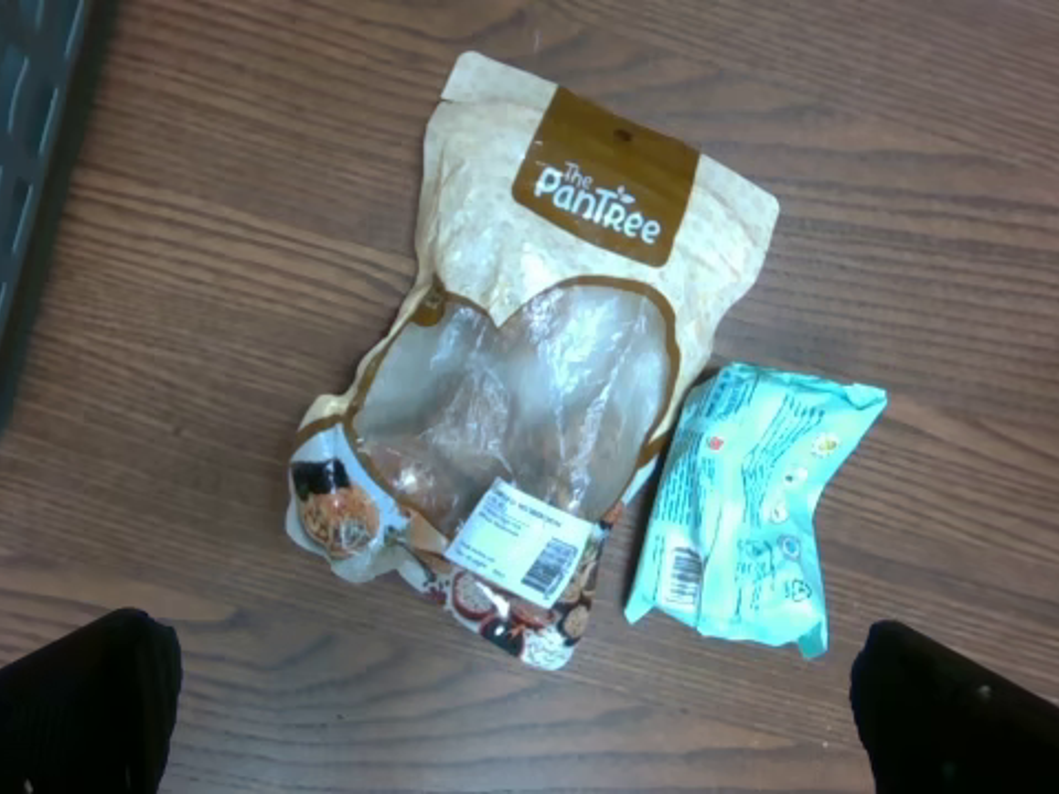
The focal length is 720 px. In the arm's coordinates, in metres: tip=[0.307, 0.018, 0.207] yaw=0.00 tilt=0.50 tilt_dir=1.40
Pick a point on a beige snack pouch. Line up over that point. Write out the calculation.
Beige snack pouch: pixel (471, 466)
Where the gripper would land: (462, 503)
Offset right in the picture ≈ 0.002 m
Offset up in the picture ≈ 0.015 m
Picture right, in the arm's axes = (cos(yaw), sin(yaw)) = (cos(0.00), sin(0.00)) = (1.000, 0.000)
Picture up, in the arm's axes = (-sin(yaw), cos(yaw)) = (0.000, 1.000)
Move = offset right · picture right + offset up · picture up = 0.002 · (1.000, 0.000) + 0.015 · (0.000, 1.000) = (0.002, 0.015) m
New position = tip + move = (0.307, 0.018) + (0.002, 0.015) = (0.309, 0.033) m
Length of the move = √(0.002² + 0.015²) = 0.015 m
Lined up already (within 0.02 m)? 0.015 < 0.02, so yes
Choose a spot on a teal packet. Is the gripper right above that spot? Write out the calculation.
Teal packet: pixel (775, 426)
Where the gripper would land: (462, 503)
Offset right in the picture ≈ 0.123 m
Offset up in the picture ≈ 0.032 m
Picture right, in the arm's axes = (cos(yaw), sin(yaw)) = (cos(0.00), sin(0.00)) = (1.000, 0.000)
Picture up, in the arm's axes = (-sin(yaw), cos(yaw)) = (0.000, 1.000)
Move = offset right · picture right + offset up · picture up = 0.123 · (1.000, 0.000) + 0.032 · (0.000, 1.000) = (0.123, 0.032) m
New position = tip + move = (0.307, 0.018) + (0.123, 0.032) = (0.430, 0.050) m
Length of the move = √(0.123² + 0.032²) = 0.127 m
Lined up (within 0.02 m)? 0.127 ≥ 0.02, so no
